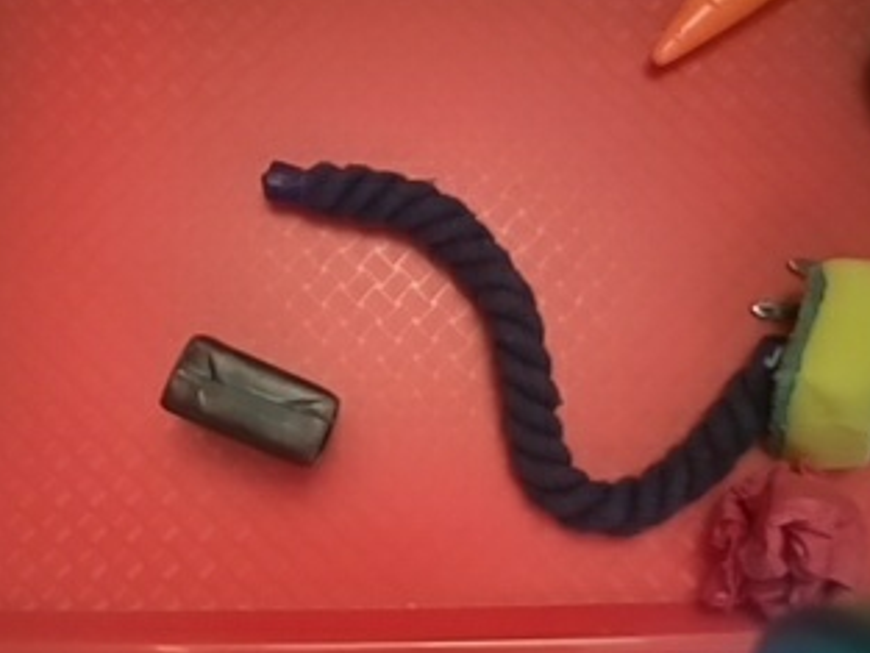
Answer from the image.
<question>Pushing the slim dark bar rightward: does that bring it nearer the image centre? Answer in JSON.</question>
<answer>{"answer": "yes"}</answer>
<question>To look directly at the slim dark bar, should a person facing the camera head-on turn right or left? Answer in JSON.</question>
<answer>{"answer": "right"}</answer>
